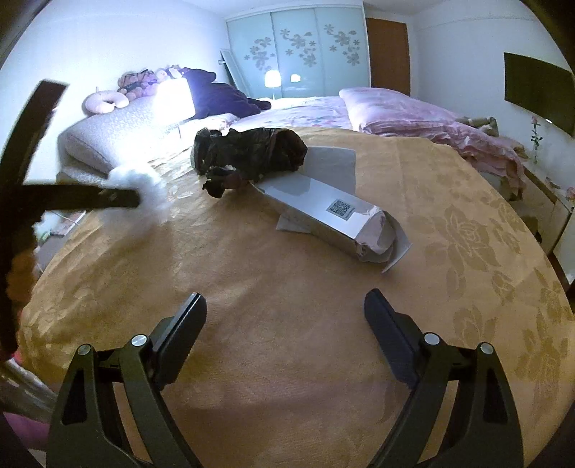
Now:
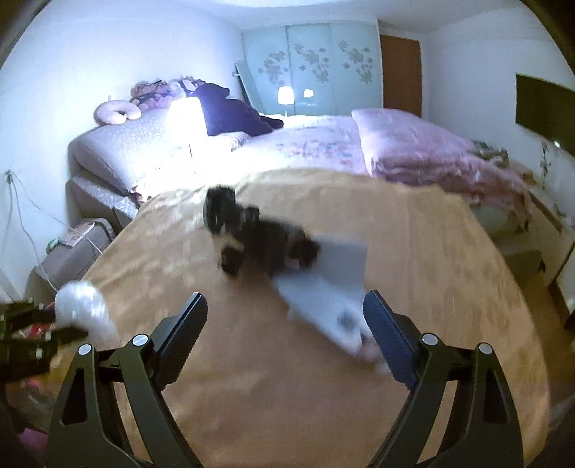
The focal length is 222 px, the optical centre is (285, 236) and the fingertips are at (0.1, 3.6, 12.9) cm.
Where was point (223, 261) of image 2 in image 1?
[208, 183]
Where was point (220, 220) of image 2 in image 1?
[207, 162]
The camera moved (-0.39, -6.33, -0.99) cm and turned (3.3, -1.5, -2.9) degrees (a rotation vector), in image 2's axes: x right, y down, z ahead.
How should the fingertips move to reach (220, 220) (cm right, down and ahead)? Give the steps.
In image 1: (207, 162)
Lens distortion: too large to triangulate
Depth by eye ~ 27.1 cm
Right of the camera ~ -8.2 cm
Down from the camera ~ -2.0 cm
Offset = (right, down, depth) - fingertips = (-8.2, -2.0, 27.1) - (0.1, 3.6, 12.9) = (-8.3, -5.6, 14.2) cm
If I closed now, would that point be between the fingertips? no
